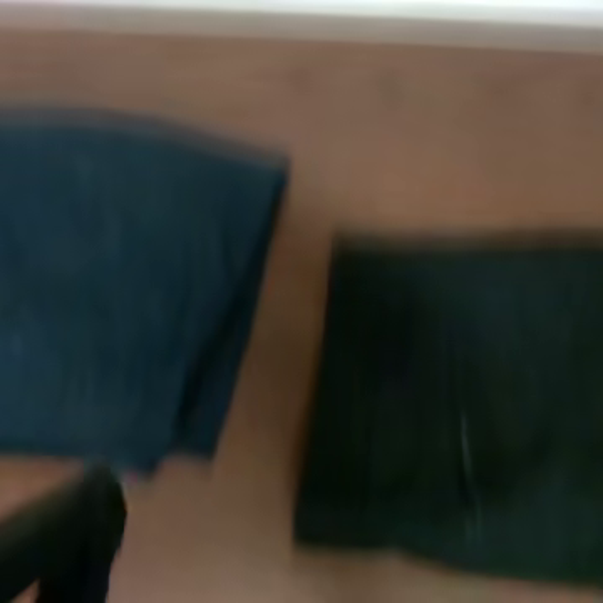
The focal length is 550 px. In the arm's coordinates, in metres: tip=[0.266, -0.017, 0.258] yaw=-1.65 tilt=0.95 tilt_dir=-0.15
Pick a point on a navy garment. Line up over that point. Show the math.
Navy garment: pixel (56, 252)
Spot straight below the gripper: (337, 564)
Offset right in the image ≈ -0.196 m
Offset up in the image ≈ 0.182 m
Image right, in the arm's axes = (cos(yaw), sin(yaw)) = (cos(-1.65), sin(-1.65)) = (-0.079, -0.997)
Image up, in the arm's axes = (-sin(yaw), cos(yaw)) = (0.997, -0.079)
Move = offset right · image right + offset up · image up = -0.196 · (-0.079, -0.997) + 0.182 · (0.997, -0.079) = (0.197, 0.181) m
Goal = tip + move = (0.266, -0.017) + (0.197, 0.181) = (0.463, 0.164) m
Distance to move = √(0.197² + 0.181²) = 0.268 m
Lined up before the move (within 0.02 m)? 0.268 ≥ 0.02, so no
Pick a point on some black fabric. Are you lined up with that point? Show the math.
Black fabric: pixel (543, 365)
Spot straight below the gripper: (337, 564)
Offset right in the image ≈ 0.144 m
Offset up in the image ≈ 0.133 m
Image right, in the arm's axes = (cos(yaw), sin(yaw)) = (cos(-1.65), sin(-1.65)) = (-0.079, -0.997)
Image up, in the arm's axes = (-sin(yaw), cos(yaw)) = (0.997, -0.079)
Move = offset right · image right + offset up · image up = 0.144 · (-0.079, -0.997) + 0.133 · (0.997, -0.079) = (0.121, -0.154) m
Goal = tip + move = (0.266, -0.017) + (0.121, -0.154) = (0.387, -0.171) m
Distance to move = √(0.121² + (-0.154)²) = 0.196 m
Lined up (within 0.02 m)? 0.196 ≥ 0.02, so no
